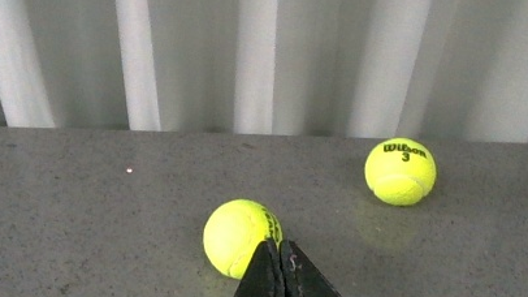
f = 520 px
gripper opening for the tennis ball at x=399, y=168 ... 6.7 centimetres
